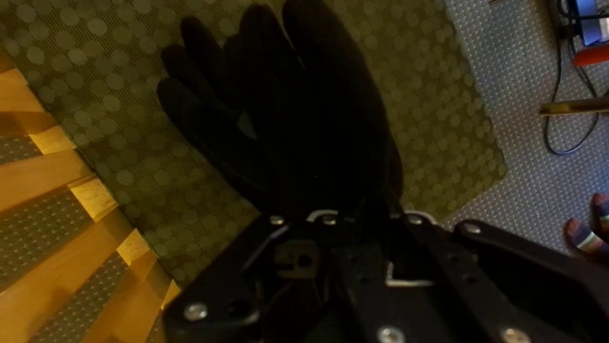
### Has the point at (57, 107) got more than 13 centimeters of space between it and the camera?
Yes

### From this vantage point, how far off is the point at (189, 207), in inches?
13.0 inches

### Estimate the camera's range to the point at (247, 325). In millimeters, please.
86 millimeters

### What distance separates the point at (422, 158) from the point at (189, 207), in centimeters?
25.2 centimeters

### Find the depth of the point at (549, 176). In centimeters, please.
128.4 centimeters

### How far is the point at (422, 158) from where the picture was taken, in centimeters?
38.9 centimeters

